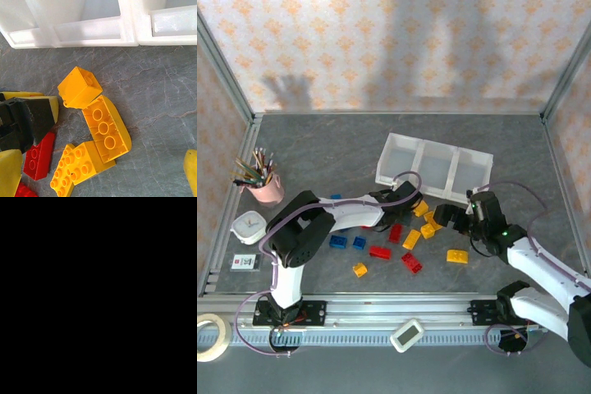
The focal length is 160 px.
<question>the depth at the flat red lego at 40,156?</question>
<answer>219 mm</answer>
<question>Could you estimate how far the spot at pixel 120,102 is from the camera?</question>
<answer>183 mm</answer>
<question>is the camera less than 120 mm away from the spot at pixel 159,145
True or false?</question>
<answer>False</answer>
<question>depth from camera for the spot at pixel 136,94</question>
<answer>174 mm</answer>
